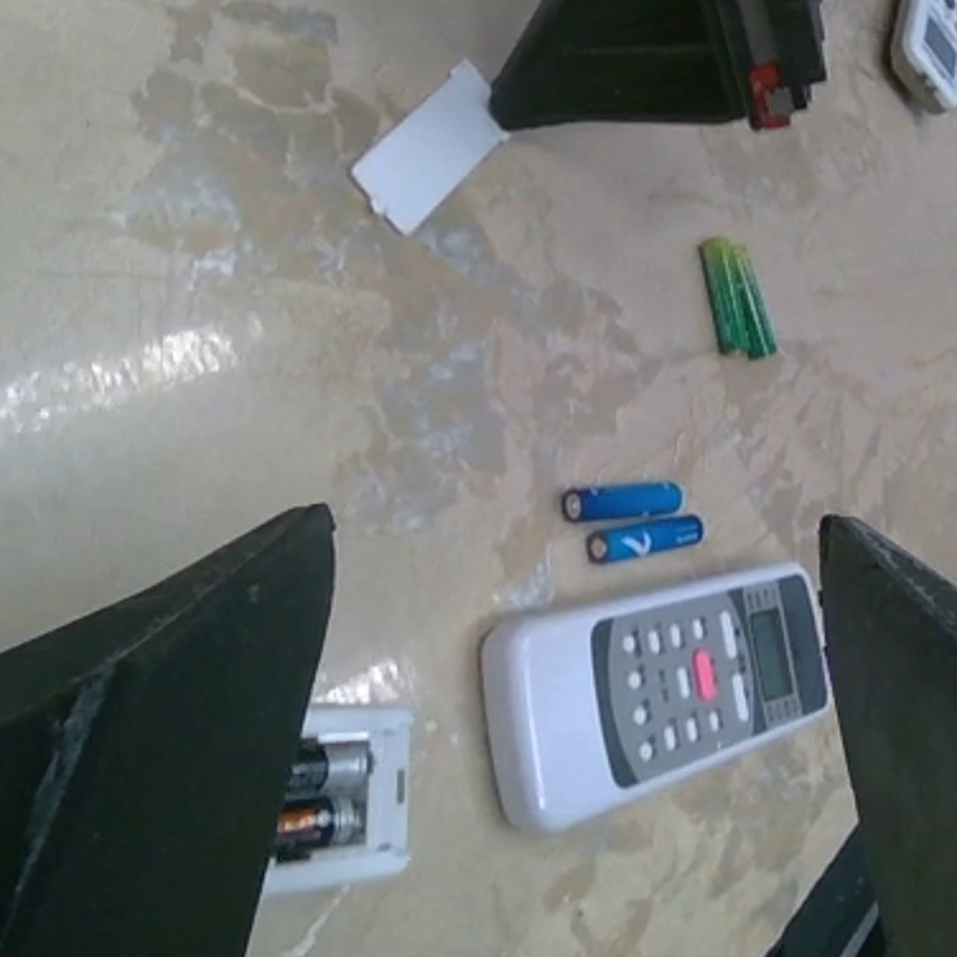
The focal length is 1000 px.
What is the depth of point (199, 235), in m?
0.235
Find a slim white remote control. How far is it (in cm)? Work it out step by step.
Location: (619, 698)
Edges: (636, 595), (674, 782)
Size in pixels = √((674 − 636)² + (782 − 595)²) = 191 px
Real size ≈ 5.2 cm
Depth = focal length × real size ÷ size in pixels = 1000 × 5.2 ÷ 191 = 27.2 cm
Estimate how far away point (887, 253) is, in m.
0.471
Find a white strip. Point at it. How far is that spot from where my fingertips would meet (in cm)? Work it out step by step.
Where the fingertips would meet: at (572, 533), depth ≈ 14.8 cm
White strip: at (416, 169), depth ≈ 28.6 cm
Ahead = object depth − fingertip depth = 28.6 − 14.8 = 13.8 cm
Right of the fingertips ≈ -5.3 cm
Down from the fingertips ≈ -8.2 cm
Total distance = √(ahead² + right² + down²) = √(13.8² + (-5.3)² + (-8.2)²) = 16.9 cm
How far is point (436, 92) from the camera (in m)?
0.298
